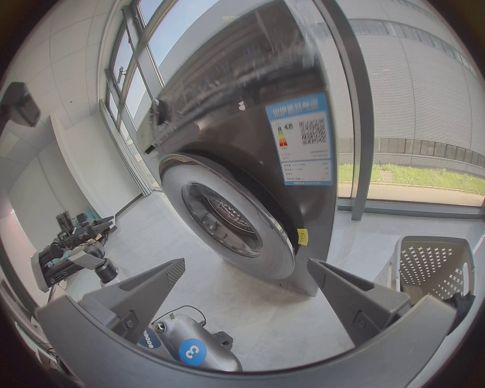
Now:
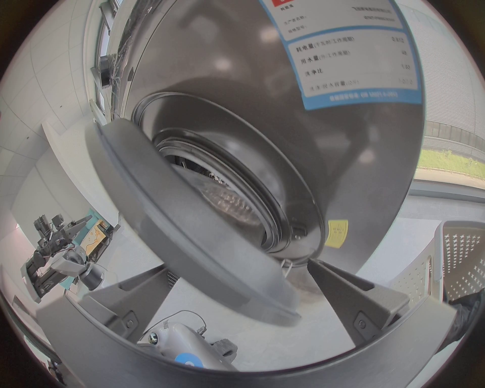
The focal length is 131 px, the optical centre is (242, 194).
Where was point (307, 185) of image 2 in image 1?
[285, 211]
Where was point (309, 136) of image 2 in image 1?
[285, 193]
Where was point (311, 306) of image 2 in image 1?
[297, 304]
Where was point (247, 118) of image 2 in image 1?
[261, 182]
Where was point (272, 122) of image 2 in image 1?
[271, 185]
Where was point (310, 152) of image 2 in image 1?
[286, 198]
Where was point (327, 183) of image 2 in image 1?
[293, 210]
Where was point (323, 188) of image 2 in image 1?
[292, 212]
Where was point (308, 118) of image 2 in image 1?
[285, 187]
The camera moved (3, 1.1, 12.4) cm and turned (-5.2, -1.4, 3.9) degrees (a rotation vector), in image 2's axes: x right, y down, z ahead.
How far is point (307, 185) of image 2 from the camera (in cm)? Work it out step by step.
Same point in image 1: (285, 211)
Lens distortion: small
Corrected for the turn = (285, 211) rotated by (5.2, 1.4, -3.9) degrees = (289, 196)
Shift in x = 289 − 307 = -18 px
Pixels from centre = 289 − 242 = 47 px
Depth = (focal length × move right − pixels from centre × move ahead) / shift = (131 × 3 − 47 × 12.4) / (-18) = (393 − 582.8) / (-18) = -189.8 / (-18) = 10.5 cm
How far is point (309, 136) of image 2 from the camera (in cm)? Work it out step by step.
Same point in image 1: (285, 193)
Lens distortion: too large to triangulate
Depth by eye ≈ 7.0 cm
